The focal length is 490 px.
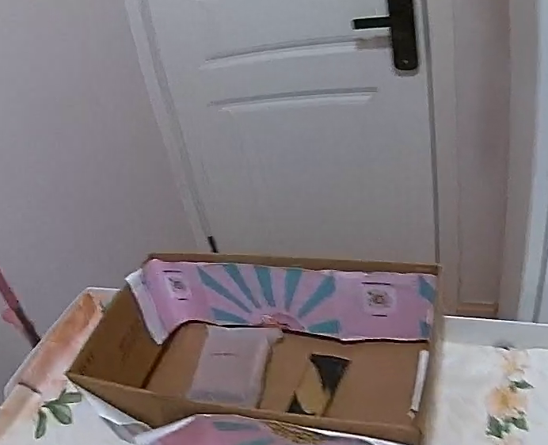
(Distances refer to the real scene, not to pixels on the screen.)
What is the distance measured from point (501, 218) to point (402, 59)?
1.676 feet

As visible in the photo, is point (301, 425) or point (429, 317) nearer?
point (301, 425)

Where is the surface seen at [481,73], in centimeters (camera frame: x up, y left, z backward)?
(37.1, -46.4, -103.5)

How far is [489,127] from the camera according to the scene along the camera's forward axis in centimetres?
109.7

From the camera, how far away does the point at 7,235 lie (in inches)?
38.70

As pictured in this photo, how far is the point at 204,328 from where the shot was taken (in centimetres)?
53.2

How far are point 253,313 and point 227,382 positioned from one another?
88 millimetres

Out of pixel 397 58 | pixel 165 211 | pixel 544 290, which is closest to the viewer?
pixel 544 290

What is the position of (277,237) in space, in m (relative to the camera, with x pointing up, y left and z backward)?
(-0.049, -0.011, -1.550)

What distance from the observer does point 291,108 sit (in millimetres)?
1286

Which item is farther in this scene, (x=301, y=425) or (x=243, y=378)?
(x=243, y=378)

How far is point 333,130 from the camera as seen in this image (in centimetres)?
127.0

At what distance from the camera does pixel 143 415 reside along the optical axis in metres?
0.36

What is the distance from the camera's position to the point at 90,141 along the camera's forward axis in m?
1.21

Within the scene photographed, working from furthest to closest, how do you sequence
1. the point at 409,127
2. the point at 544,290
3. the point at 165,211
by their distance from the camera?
the point at 165,211, the point at 409,127, the point at 544,290

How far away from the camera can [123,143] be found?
1.33 metres

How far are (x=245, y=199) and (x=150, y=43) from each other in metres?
0.57

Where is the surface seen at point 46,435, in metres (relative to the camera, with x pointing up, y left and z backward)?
(-0.219, 0.266, -0.464)

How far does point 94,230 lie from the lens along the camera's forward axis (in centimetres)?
124.0

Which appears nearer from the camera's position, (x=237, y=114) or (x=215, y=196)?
(x=237, y=114)

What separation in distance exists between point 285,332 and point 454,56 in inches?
33.30

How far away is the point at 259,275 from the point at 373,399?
15.9 cm

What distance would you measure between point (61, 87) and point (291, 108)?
606mm
